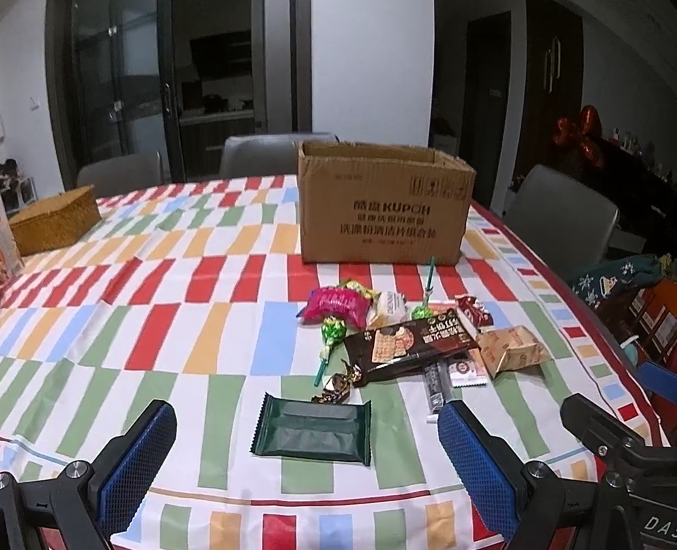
camera range gap the surface at [544, 234] over the surface at [201, 447] = 24.1 inches
the surface at [206, 512] distance from lens = 6.3 inches
closer to camera (the surface at [101, 343] vs the surface at [186, 106]) = The surface at [101, 343]
the surface at [246, 151] depth (from camera) = 35.8 inches
